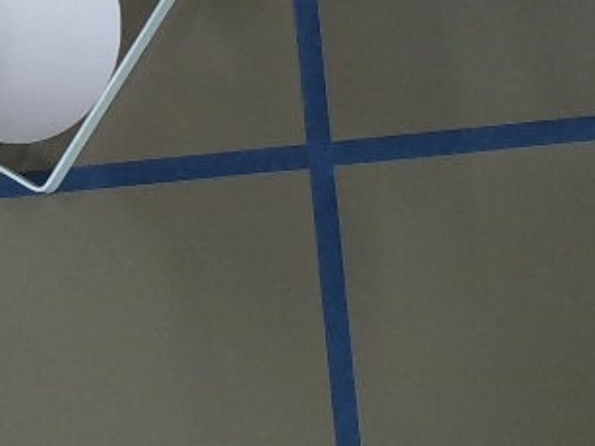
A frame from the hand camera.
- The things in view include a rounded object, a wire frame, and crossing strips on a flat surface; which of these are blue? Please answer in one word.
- Strips
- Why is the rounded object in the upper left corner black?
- It is white, not black.
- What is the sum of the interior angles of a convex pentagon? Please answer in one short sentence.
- The interior angles of a convex pentagon sum to 540 degrees.
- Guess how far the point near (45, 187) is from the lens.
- 359 mm.
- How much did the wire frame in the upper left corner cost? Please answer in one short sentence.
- The price of the frame cannot be determined from the photo.
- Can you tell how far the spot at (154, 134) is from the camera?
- 369 mm.
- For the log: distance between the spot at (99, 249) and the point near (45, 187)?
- 33 mm.
